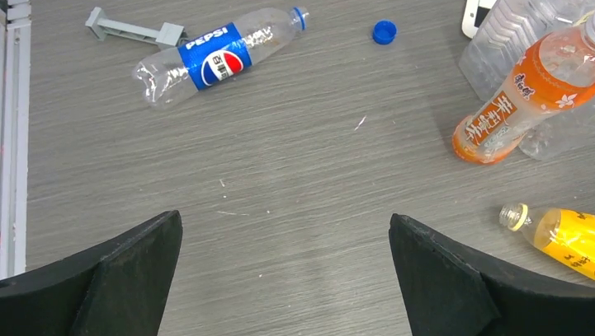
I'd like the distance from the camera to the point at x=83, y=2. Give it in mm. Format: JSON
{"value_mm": 524}
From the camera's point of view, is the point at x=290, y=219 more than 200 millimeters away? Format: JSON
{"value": true}
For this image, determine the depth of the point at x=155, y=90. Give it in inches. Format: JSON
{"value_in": 17.3}
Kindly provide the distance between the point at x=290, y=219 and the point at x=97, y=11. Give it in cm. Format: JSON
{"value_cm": 38.6}
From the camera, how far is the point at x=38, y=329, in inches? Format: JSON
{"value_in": 2.5}
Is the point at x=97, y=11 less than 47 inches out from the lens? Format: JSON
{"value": true}
